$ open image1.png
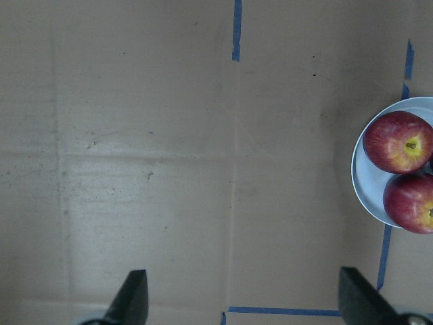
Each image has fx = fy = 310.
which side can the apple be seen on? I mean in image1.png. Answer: Right.
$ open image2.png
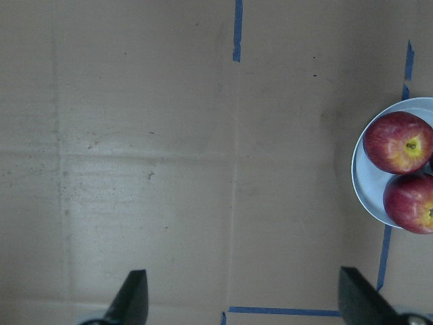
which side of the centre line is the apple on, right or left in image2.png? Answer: Right.
